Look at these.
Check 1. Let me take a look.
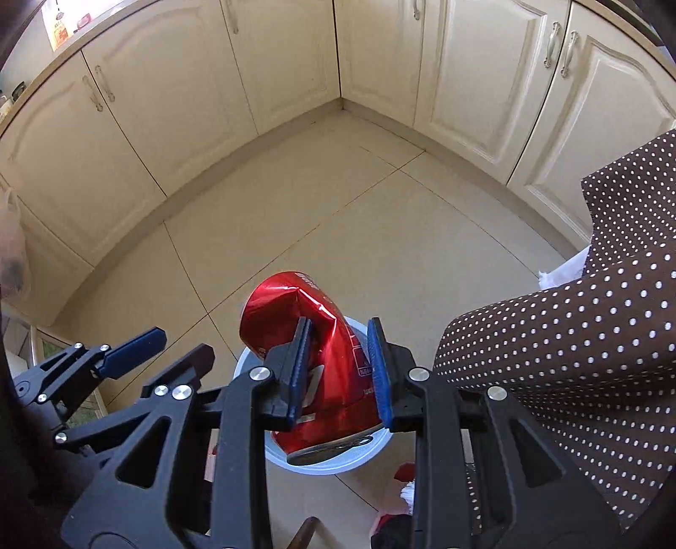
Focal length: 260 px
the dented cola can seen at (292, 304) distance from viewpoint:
12.8 cm
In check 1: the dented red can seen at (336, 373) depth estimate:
10.3 cm
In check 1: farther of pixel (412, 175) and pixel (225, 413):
pixel (412, 175)
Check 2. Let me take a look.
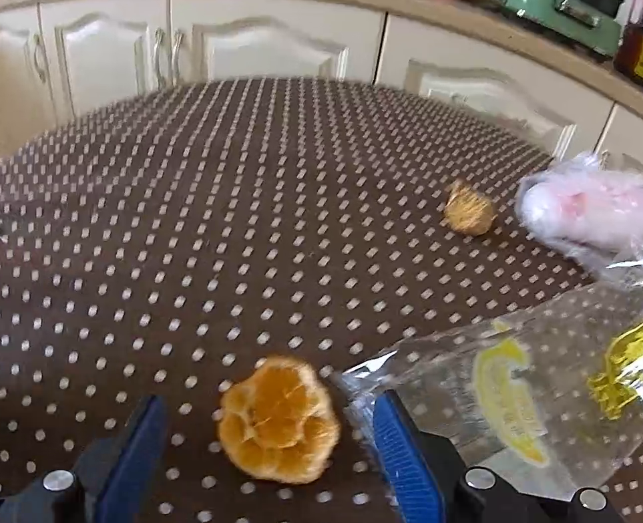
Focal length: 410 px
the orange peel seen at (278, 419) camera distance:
12.3 cm
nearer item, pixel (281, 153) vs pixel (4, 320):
pixel (4, 320)
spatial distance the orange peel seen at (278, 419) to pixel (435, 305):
8.9 cm
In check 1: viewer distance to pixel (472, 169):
80.7 cm
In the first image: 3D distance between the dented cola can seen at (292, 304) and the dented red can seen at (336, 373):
4.2 cm
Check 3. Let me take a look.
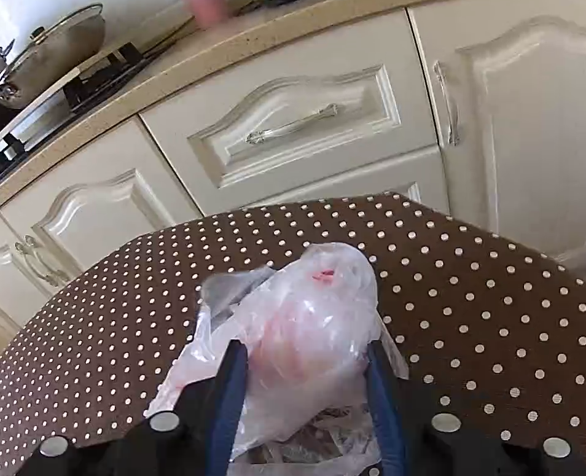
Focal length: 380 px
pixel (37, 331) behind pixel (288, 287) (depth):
15.9 cm
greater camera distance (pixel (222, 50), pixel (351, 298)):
pixel (222, 50)
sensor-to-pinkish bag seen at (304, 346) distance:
10.8 cm
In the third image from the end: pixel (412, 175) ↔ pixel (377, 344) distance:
87.9 cm
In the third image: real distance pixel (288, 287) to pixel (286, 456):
6.1 cm
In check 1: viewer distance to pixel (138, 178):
66.2 cm
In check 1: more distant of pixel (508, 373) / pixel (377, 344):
pixel (508, 373)
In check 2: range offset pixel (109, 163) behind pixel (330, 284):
4.9 cm
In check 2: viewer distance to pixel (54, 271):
15.7 cm
